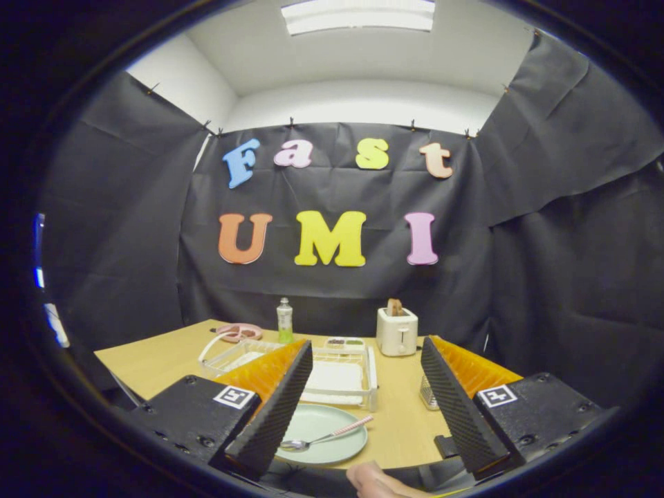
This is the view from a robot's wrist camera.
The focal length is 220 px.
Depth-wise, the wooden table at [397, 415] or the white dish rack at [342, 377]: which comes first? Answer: The wooden table
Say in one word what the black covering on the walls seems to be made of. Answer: Fabric
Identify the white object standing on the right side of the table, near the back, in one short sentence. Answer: It is a toaster with bread sticking out of the top.
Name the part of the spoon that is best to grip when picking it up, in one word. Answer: Handle
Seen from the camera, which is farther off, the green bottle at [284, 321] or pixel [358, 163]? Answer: Pixel [358, 163]
